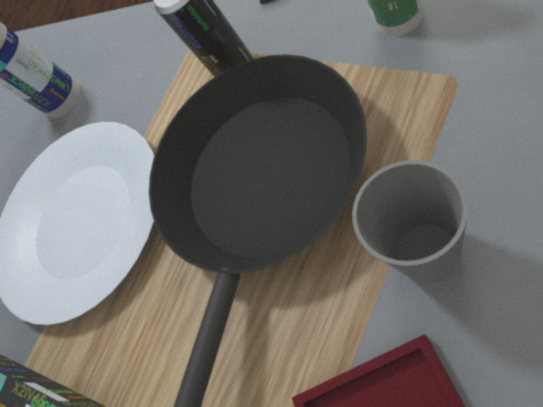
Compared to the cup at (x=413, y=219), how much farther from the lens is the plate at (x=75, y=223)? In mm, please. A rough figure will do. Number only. 194
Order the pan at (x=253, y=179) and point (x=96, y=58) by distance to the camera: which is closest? pan at (x=253, y=179)
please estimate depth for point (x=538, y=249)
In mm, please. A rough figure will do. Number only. 373
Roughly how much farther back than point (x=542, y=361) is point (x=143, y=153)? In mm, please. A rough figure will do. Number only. 229
